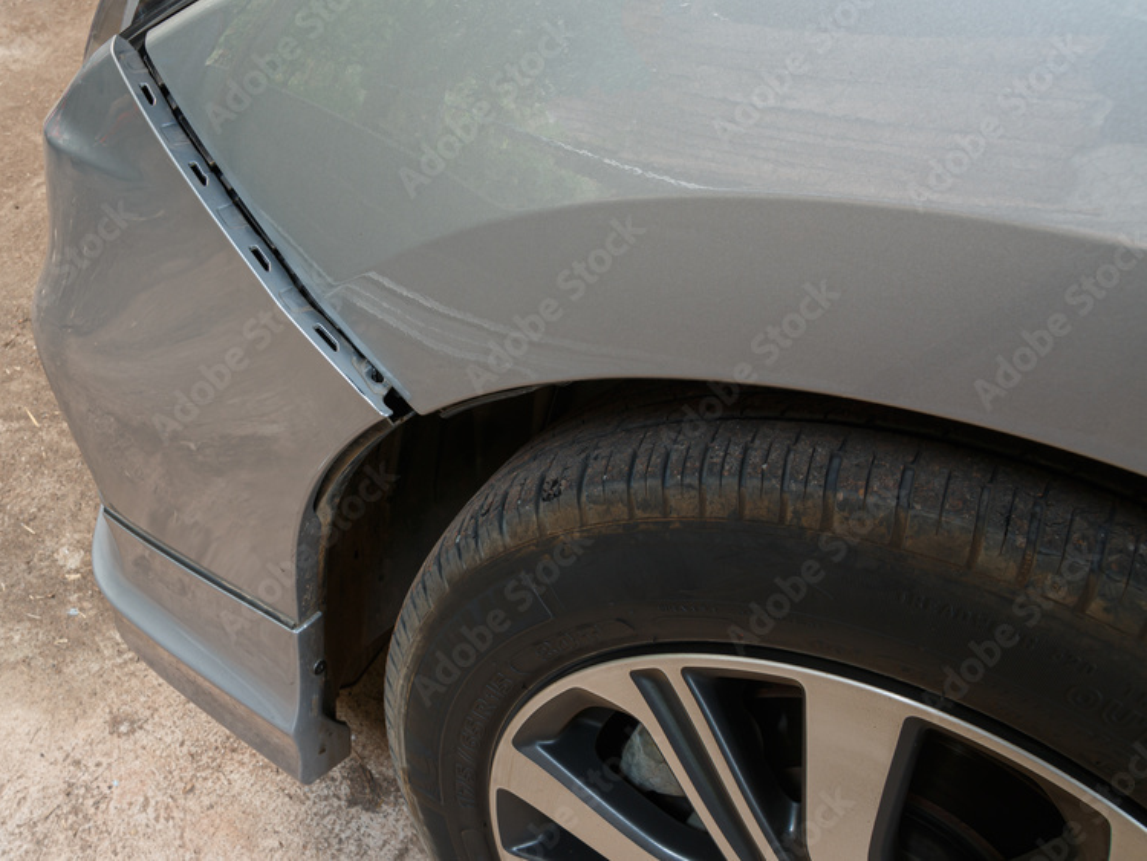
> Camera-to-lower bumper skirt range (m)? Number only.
1.45
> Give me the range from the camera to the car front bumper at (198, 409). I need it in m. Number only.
1.31
